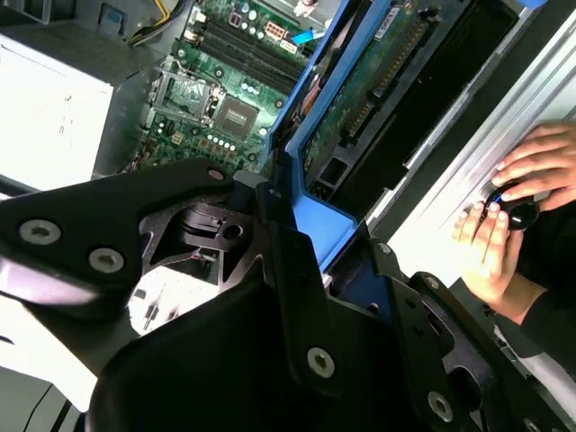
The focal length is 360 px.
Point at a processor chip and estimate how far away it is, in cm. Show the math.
Location: (237, 117)
Endpoints: (221, 109), (252, 125)
Size in pixels = √((252 - 221)² + (125 - 109)²) = 35 px
Real size ≈ 4.0 cm
Distance = focal length · real size / size in pixels = 360 · 4.0 / 35 = 41.1 cm
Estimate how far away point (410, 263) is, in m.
0.562
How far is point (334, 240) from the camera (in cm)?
13.8
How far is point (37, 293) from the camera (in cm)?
6.3
